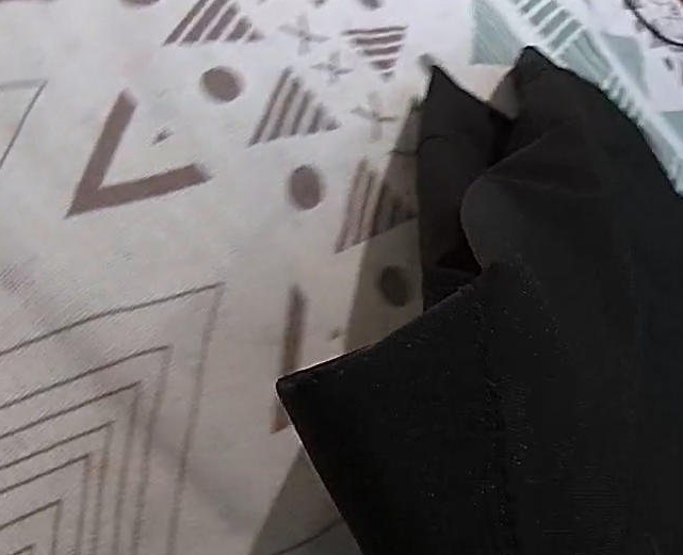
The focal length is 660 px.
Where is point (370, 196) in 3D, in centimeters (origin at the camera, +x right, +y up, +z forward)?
(1.0, 2.9, 23.8)

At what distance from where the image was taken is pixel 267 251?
0.657 ft

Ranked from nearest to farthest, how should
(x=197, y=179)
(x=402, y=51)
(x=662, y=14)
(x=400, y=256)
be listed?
(x=197, y=179) < (x=400, y=256) < (x=402, y=51) < (x=662, y=14)

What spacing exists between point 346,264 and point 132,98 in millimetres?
89

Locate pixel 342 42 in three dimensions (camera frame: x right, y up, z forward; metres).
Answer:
(-0.003, 0.099, 0.267)

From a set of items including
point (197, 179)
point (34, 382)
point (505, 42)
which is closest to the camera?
point (34, 382)

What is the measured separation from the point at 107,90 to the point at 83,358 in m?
0.082

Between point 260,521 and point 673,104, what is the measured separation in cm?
46.9

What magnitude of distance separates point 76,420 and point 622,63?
447 millimetres

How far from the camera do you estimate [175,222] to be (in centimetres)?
18.6

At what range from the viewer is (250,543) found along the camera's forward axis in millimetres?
162

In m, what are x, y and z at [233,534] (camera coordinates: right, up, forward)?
(-0.031, -0.066, 0.162)

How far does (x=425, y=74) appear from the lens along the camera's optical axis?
0.292 meters

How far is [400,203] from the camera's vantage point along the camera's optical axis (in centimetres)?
24.5

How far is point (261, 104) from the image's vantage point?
0.725 feet

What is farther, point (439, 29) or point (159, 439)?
point (439, 29)

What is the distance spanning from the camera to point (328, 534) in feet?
0.570

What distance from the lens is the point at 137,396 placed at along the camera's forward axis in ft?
0.532

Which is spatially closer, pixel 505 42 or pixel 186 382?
pixel 186 382

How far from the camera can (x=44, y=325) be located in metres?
0.155

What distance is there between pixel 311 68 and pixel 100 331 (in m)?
0.136

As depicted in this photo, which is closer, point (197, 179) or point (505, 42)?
point (197, 179)

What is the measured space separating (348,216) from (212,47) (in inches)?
3.06
